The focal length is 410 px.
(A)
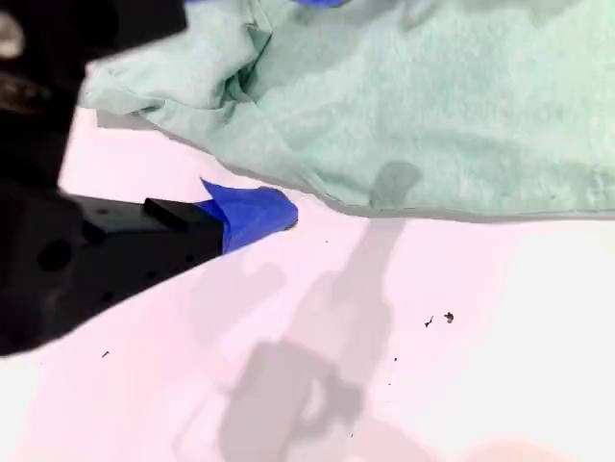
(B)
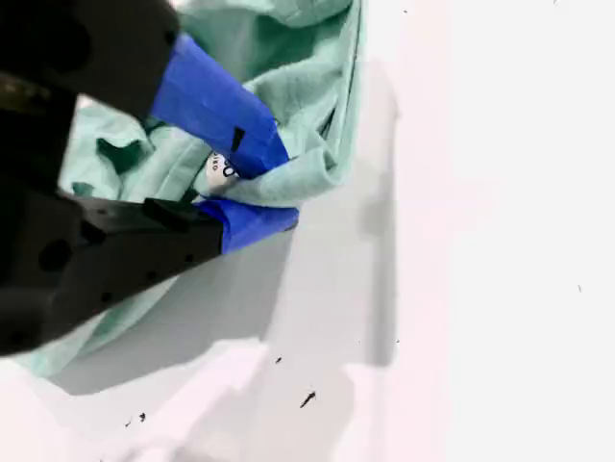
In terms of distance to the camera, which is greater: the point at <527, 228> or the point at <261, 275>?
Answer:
the point at <261, 275>
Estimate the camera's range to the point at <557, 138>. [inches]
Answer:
roughly 5.4 inches
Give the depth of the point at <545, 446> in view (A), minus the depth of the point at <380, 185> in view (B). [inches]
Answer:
-2.0 inches
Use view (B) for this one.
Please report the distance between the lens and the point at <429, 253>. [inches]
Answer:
roughly 5.4 inches
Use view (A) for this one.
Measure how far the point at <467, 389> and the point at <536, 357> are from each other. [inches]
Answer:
roughly 0.8 inches
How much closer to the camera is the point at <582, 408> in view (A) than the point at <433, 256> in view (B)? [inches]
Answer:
1.4 inches
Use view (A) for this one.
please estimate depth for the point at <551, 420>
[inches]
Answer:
roughly 4.0 inches
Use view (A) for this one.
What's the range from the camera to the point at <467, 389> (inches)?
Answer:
roughly 4.4 inches
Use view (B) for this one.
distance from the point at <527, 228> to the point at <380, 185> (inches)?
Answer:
roughly 2.0 inches
